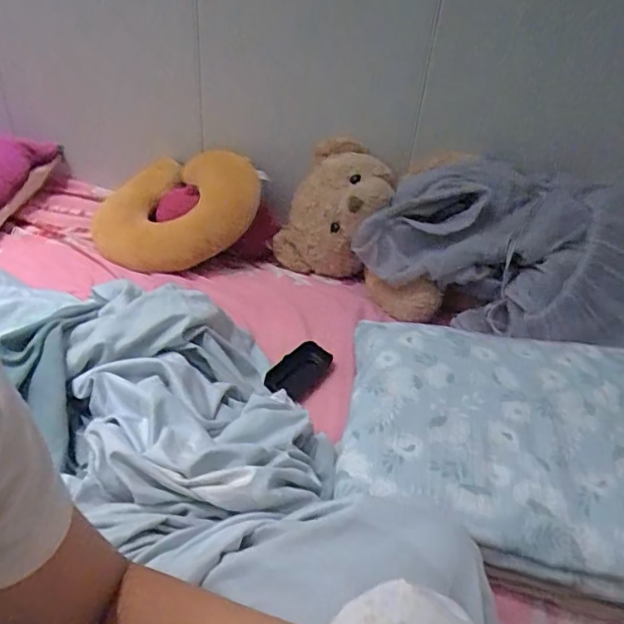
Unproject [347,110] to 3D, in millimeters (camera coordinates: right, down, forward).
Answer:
(59, -339, 921)

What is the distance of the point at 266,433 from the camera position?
577 millimetres

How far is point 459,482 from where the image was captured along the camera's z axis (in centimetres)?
53.4

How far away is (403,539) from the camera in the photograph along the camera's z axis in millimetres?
426

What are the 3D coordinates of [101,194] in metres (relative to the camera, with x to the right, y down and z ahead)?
(-0.447, -0.251, 1.166)

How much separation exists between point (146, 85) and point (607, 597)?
1.27m

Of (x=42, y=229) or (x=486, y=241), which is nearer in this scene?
(x=486, y=241)

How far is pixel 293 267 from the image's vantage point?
1034 millimetres

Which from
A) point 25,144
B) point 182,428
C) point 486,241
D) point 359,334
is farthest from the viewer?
point 25,144

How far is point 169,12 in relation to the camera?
1121 millimetres

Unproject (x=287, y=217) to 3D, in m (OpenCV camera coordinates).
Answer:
(-0.045, -0.174, 1.009)

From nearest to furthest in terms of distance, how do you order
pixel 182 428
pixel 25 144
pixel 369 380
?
1. pixel 182 428
2. pixel 369 380
3. pixel 25 144

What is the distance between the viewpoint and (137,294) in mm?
657

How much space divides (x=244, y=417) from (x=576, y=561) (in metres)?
0.34

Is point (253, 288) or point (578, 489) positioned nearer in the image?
point (578, 489)

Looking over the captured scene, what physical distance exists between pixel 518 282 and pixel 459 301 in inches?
3.60

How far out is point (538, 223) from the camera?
0.81 m

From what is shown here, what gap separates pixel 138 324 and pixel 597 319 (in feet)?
1.98

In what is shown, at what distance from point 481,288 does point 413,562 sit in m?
0.51

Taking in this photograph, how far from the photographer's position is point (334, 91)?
897mm

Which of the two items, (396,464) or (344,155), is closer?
(396,464)

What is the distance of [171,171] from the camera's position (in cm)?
109.5

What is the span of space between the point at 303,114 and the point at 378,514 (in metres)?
0.80
